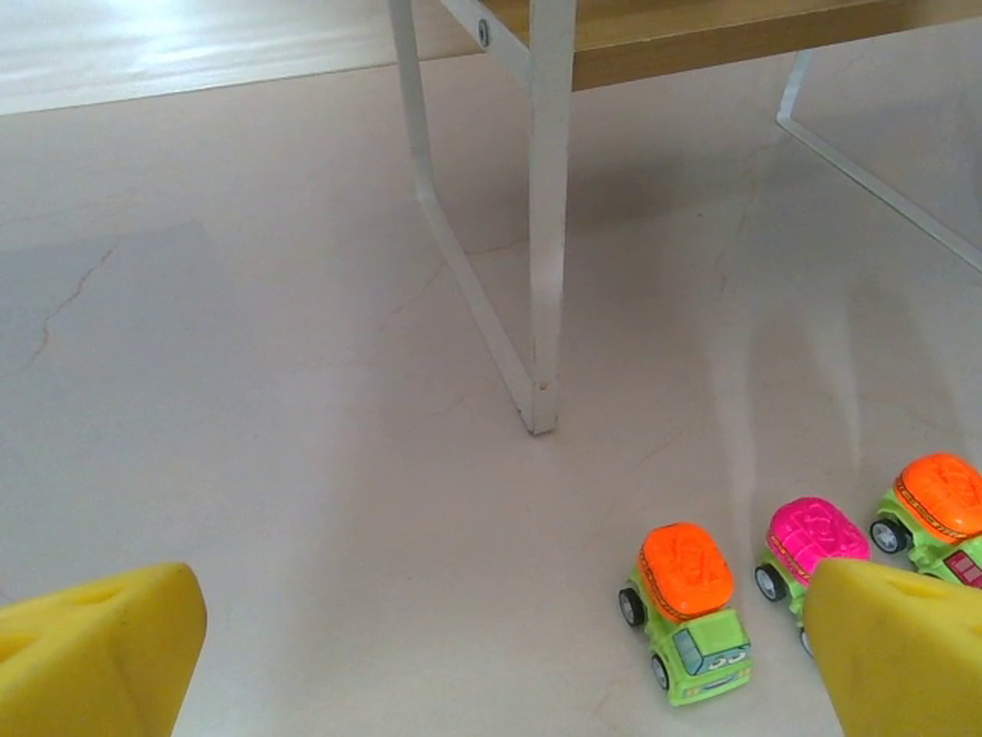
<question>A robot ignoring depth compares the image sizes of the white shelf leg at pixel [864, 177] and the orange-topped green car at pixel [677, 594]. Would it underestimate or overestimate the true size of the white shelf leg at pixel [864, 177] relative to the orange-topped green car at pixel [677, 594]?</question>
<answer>underestimate</answer>
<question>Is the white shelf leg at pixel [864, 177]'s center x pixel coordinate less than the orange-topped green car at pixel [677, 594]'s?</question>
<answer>no</answer>
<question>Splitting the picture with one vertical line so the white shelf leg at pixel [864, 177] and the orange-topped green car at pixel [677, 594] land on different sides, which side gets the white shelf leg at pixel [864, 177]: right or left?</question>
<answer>right</answer>
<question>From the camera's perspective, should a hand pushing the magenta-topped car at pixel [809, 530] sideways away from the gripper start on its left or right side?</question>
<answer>left</answer>
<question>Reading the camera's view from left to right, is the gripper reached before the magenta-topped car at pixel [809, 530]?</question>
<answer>yes</answer>
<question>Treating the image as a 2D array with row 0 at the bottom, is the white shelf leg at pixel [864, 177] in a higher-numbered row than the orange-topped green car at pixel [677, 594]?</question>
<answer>yes</answer>
